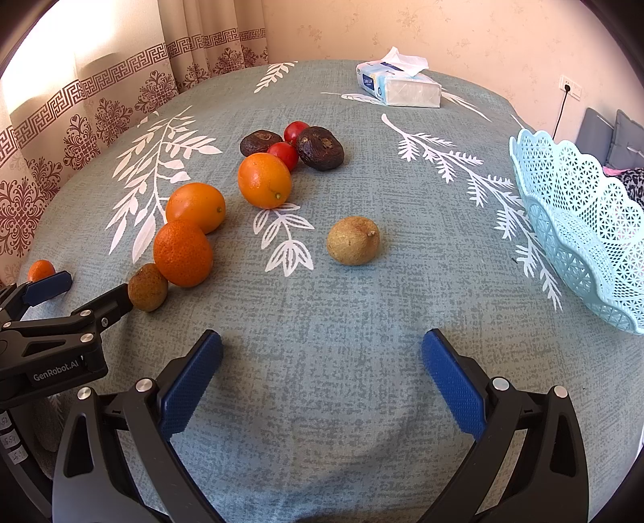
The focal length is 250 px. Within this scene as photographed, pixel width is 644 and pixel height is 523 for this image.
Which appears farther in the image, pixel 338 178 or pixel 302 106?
pixel 302 106

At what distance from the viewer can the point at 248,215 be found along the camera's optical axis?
16.8 cm

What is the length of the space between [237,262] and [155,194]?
14.2cm

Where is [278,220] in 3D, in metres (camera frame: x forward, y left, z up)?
(0.162, 0.027, 0.029)

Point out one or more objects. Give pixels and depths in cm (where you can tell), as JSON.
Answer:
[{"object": "pale blue lattice plastic basket", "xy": [580, 225]}, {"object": "smaller brown-green fruit", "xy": [147, 287], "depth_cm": 11.2}, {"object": "desk", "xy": [362, 362], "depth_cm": 10.5}, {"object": "round tan-brown fruit", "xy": [353, 240], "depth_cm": 12.2}]

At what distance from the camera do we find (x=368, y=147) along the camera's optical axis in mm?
214

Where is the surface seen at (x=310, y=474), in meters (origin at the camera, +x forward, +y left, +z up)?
(0.073, 0.004, -0.084)

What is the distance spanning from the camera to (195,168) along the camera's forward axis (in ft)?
0.707

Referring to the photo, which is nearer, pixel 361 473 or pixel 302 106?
pixel 361 473

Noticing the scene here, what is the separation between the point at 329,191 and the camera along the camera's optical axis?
0.584 ft

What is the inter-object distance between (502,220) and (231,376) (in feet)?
0.689

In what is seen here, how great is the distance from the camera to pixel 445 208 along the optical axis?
0.532 feet

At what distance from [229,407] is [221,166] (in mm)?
206

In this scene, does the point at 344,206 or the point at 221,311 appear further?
the point at 344,206

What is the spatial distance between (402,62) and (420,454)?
44.8 cm

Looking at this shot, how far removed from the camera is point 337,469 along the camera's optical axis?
0.241ft

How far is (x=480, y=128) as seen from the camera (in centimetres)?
25.1

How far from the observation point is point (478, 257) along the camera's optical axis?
0.134 m
